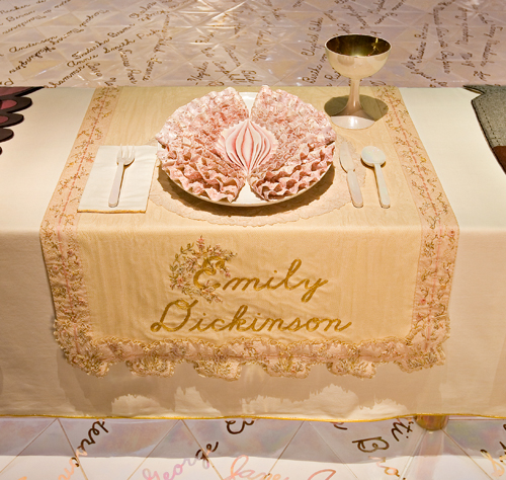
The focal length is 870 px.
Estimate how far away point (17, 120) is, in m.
1.95
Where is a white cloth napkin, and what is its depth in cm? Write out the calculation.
Pixel: (129, 183)
Opposite edges: (78, 210), (156, 156)
Span in the image = sqrt((156 - 78)**2 + (210 - 156)**2) = 95 px
Physical span ~ 19.0 cm
Depth = focal length * physical span / span in the image = 870 * 19.0 / 95 = 174.0 cm
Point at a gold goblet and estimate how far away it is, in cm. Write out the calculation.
Pixel: (355, 69)
Opposite edges: (351, 128), (358, 35)
Span in the image = sqrt((358 - 351)**2 + (128 - 35)**2) = 93 px
Physical span ~ 20.1 cm
Depth = focal length * physical span / span in the image = 870 * 20.1 / 93 = 188.0 cm
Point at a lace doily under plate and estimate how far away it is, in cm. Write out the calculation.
Pixel: (263, 213)
Opposite edges: (154, 203), (362, 184)
Span in the image = sqrt((362 - 154)**2 + (203 - 184)**2) = 209 px
Physical span ~ 40.8 cm
Depth = focal length * physical span / span in the image = 870 * 40.8 / 209 = 169.8 cm
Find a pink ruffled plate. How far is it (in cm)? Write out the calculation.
Pixel: (246, 147)
Opposite edges: (159, 153), (333, 145)
Span in the image = sqrt((333 - 159)**2 + (153 - 145)**2) = 174 px
Physical span ~ 34.6 cm
Depth = focal length * physical span / span in the image = 870 * 34.6 / 174 = 173.0 cm
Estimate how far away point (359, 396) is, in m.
1.90
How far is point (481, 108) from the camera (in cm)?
195.7
